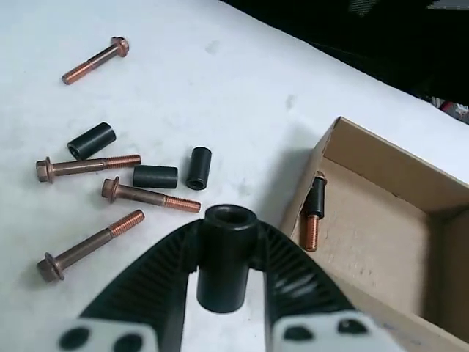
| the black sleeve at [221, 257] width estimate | 18 millimetres |
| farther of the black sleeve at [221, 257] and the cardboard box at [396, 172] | The cardboard box |
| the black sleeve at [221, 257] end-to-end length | 44 millimetres |
